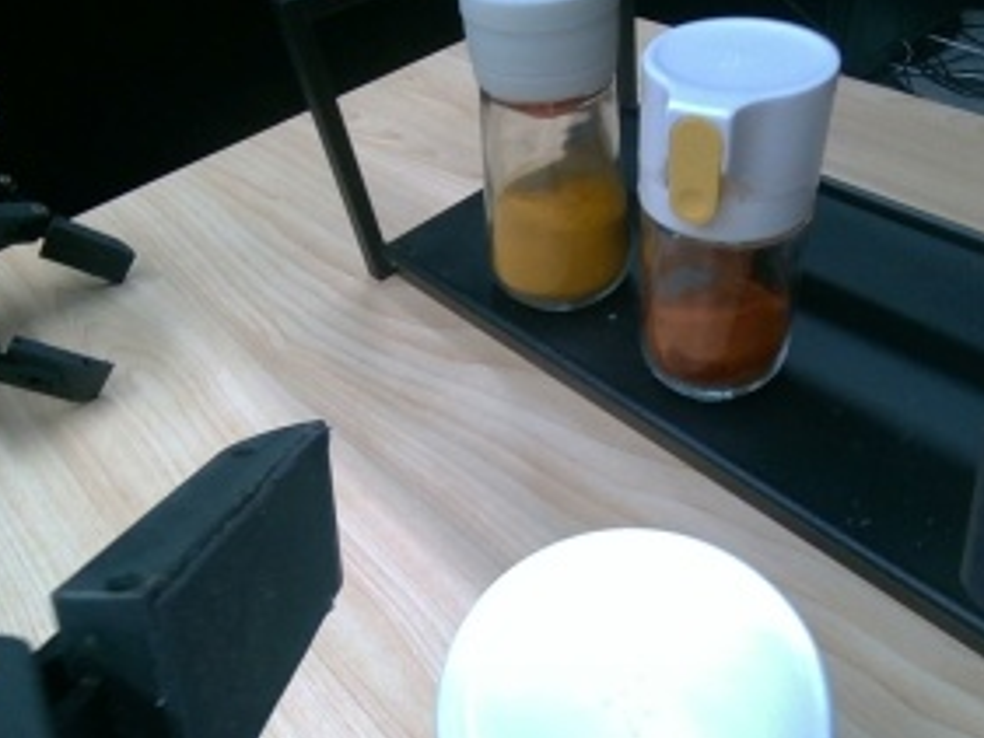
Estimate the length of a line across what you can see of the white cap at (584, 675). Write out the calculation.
Actual size: about 5.8 cm
Endpoints: (442, 675), (824, 675)
Size in the image = 824 - 442 = 382 px
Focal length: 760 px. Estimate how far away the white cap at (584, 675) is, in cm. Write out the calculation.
Distance = focal length * actual size / size in the image = 760 * 5.8 / 382 = 11.5 cm
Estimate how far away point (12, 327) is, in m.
0.398
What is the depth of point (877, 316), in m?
0.337
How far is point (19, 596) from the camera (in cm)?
28.5
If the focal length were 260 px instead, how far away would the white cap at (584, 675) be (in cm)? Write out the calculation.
Distance = focal length * actual size / size in the image = 260 * 5.8 / 382 = 3.9 cm
